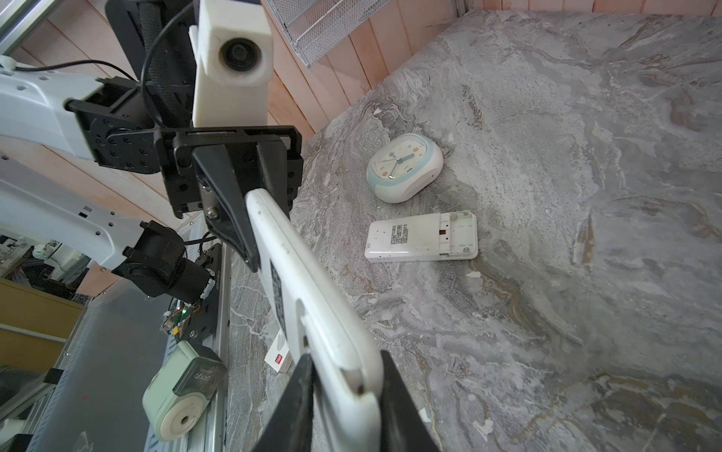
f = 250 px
- lateral delta fingertips to the small clock
A) 3.4 in to the left
B) 3.4 in to the right
- B) 3.4 in to the right
- Quick check: fingertips to the small clock, along the approach axis, how far?
A) 3.0 in
B) 7.0 in
C) 4.6 in
D) 10.7 in
- D) 10.7 in
